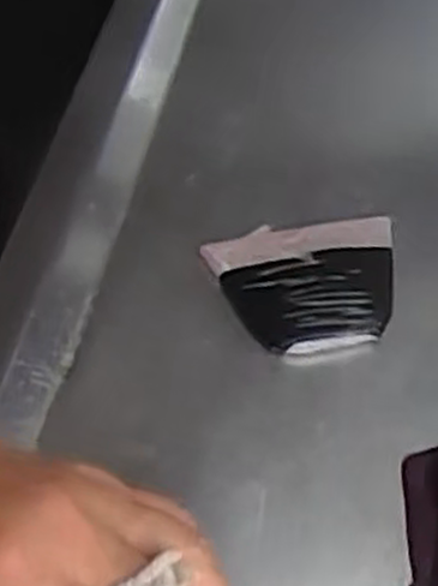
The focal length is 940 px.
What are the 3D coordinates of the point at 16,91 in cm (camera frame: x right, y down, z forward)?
(-21.7, -21.5, 100.1)

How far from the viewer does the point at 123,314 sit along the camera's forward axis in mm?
413

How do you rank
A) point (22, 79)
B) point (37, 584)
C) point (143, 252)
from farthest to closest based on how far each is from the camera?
point (22, 79), point (143, 252), point (37, 584)

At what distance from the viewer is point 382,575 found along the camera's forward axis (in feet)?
1.19

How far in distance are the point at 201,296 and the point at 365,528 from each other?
0.389 ft

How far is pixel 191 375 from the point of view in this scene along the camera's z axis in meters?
0.40

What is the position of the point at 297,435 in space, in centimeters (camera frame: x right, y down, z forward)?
(3.2, 5.6, 38.6)

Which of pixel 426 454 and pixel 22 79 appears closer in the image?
pixel 426 454

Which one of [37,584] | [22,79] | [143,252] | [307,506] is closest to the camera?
[37,584]

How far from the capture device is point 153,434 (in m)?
0.39

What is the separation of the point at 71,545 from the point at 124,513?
2.4 cm

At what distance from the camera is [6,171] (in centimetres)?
104.2

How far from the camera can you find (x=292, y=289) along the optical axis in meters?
0.41

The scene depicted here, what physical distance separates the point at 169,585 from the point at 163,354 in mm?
129

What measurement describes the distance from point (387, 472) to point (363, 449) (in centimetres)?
1.3

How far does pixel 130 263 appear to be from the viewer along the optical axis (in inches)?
16.78

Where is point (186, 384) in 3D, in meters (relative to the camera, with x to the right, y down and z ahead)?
(-0.013, 0.037, 0.399)

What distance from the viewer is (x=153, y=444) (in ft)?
1.27

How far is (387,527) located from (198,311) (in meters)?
0.12

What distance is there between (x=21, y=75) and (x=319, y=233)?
655 mm

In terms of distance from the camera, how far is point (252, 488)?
0.38 meters
